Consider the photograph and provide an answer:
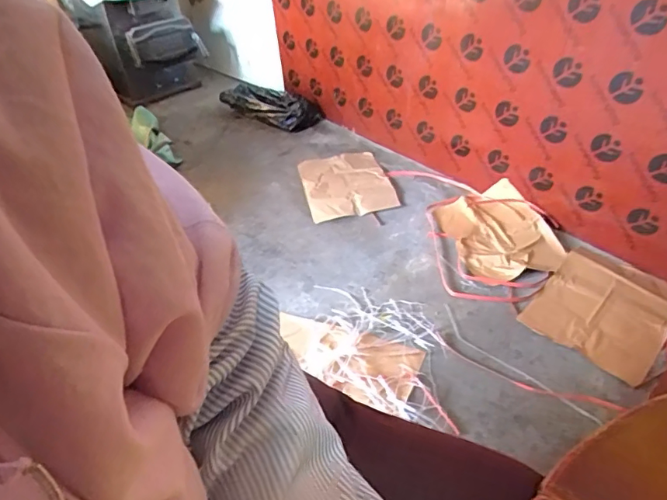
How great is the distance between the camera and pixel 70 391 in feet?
0.51

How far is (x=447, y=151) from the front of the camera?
1591 mm

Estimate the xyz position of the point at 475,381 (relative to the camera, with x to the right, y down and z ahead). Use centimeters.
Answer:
(29.8, 27.6, 105.4)

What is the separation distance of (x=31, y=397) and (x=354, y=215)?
4.422 ft

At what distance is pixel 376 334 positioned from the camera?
1144 mm

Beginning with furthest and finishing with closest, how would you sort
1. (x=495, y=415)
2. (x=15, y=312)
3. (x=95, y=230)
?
(x=495, y=415), (x=95, y=230), (x=15, y=312)

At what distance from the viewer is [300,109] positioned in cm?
187.4

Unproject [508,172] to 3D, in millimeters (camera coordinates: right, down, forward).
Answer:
(522, -231, 1503)

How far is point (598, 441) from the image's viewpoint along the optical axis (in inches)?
16.27

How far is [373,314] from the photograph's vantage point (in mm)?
1206

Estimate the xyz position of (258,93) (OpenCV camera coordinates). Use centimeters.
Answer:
(-29.9, -62.2, 199.9)

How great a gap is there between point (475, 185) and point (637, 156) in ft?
1.57

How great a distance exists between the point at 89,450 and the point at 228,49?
233.9 centimetres

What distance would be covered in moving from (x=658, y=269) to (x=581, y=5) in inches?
25.99

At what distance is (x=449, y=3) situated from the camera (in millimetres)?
1301

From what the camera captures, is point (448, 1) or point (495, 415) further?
point (448, 1)

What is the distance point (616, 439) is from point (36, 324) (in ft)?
1.44

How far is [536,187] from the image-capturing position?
4.731ft

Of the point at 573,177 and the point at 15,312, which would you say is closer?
the point at 15,312

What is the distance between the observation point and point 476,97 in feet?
4.53

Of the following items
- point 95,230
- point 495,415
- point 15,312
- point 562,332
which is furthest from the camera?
point 562,332

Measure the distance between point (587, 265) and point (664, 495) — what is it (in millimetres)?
993

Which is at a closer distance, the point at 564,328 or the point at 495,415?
the point at 495,415
